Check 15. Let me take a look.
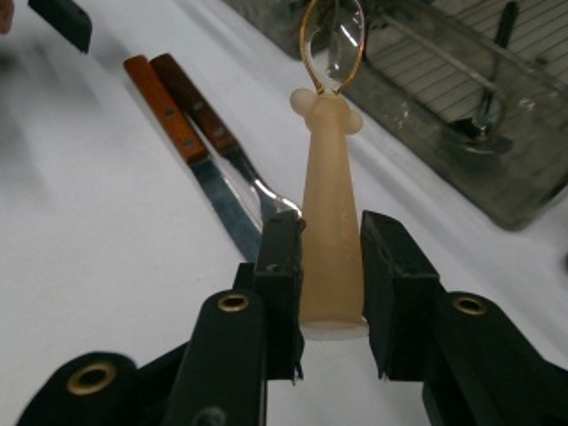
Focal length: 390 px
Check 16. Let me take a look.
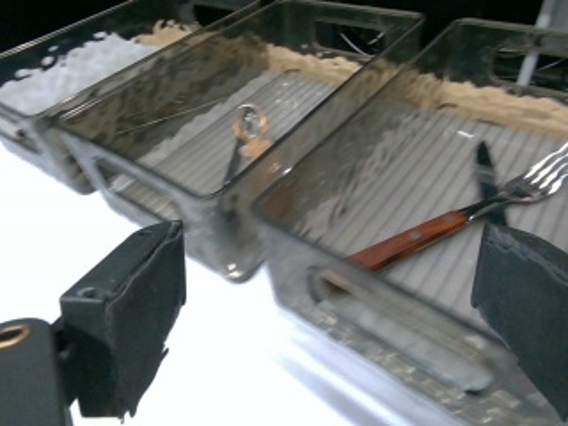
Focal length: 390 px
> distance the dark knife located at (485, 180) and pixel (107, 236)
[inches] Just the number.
11.0
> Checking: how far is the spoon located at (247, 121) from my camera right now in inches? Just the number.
14.7
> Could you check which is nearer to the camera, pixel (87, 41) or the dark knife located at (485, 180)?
dark knife located at (485, 180)
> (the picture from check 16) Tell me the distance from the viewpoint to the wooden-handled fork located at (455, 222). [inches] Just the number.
9.7
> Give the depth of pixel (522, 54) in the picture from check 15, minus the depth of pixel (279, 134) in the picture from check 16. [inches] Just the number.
-3.7
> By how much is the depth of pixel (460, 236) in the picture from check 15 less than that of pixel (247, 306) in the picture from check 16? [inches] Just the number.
1.8
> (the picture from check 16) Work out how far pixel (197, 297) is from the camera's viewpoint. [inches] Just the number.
9.4
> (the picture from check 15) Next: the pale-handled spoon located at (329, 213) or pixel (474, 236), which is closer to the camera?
pale-handled spoon located at (329, 213)
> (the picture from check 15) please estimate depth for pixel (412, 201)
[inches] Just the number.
7.8
